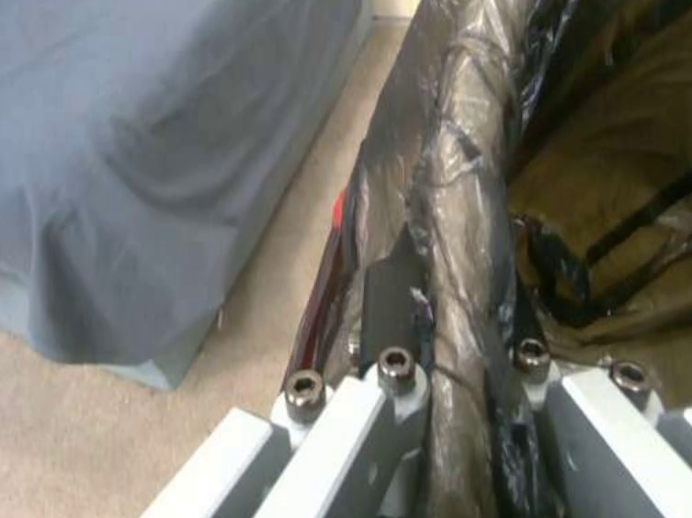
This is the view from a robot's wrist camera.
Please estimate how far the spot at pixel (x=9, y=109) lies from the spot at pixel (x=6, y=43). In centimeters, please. 14.3 centimeters.
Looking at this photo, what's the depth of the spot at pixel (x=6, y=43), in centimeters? 54.0 centimeters.
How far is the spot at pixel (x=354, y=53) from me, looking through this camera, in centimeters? 92.8 centimeters.
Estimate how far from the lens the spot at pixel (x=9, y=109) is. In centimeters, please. 44.5 centimeters.
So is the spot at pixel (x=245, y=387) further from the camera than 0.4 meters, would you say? Yes.
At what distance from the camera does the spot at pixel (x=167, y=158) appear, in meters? 0.462 meters.
